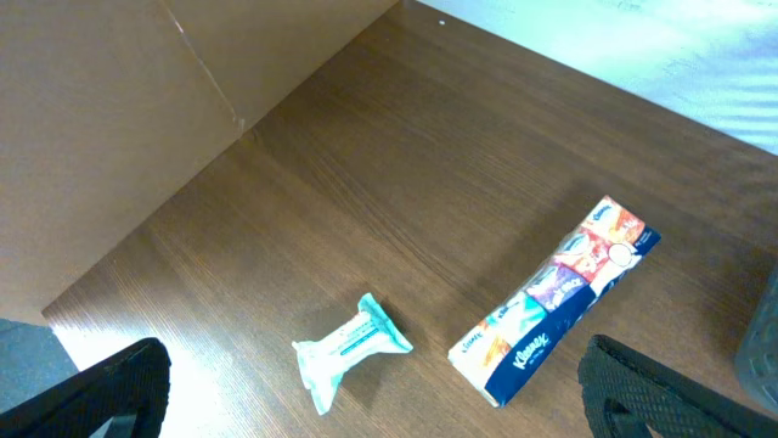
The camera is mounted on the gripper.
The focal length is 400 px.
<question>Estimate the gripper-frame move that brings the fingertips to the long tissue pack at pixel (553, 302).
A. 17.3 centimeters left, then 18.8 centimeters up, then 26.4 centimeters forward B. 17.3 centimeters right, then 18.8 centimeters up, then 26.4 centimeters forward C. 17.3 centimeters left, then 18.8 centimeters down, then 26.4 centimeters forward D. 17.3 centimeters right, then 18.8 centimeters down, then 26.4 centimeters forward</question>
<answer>D.</answer>
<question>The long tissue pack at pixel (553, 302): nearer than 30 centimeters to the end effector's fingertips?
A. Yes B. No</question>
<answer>B.</answer>
